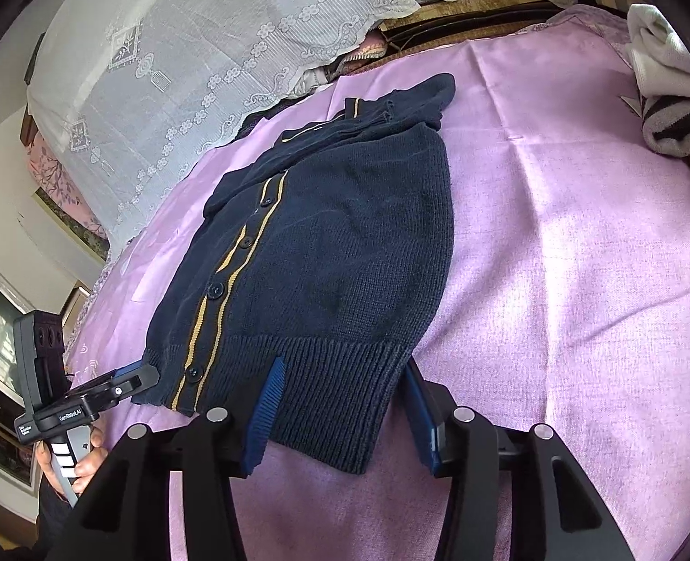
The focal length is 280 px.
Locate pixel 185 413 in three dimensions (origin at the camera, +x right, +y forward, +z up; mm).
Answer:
(-116, 166, -96)

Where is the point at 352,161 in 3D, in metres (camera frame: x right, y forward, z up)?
(0.007, 0.236, 0.106)

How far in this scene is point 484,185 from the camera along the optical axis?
0.151m

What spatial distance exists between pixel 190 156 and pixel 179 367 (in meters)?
0.802

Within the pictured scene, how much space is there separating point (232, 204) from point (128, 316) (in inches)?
9.68

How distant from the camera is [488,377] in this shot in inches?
3.65

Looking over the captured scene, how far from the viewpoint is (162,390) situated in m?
0.191

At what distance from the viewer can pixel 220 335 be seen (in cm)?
18.8

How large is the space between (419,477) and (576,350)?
0.249 feet

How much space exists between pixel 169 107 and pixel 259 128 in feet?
1.371

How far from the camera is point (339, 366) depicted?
0.406ft

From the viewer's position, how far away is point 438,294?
0.400 feet

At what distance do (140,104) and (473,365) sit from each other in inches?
40.95

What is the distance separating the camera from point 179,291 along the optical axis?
274 mm

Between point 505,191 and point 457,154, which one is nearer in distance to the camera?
point 505,191

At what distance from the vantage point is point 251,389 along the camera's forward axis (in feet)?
0.293

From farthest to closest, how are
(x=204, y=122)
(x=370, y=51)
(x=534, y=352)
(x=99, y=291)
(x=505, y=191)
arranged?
(x=99, y=291)
(x=204, y=122)
(x=370, y=51)
(x=505, y=191)
(x=534, y=352)

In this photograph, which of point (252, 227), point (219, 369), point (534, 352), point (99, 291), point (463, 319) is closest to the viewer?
point (534, 352)

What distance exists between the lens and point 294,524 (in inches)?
3.65

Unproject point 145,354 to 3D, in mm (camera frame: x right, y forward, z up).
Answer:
(-212, 238, -77)

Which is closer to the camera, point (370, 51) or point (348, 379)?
point (348, 379)

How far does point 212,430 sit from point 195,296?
0.655 ft

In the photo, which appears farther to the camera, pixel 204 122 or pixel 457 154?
pixel 204 122
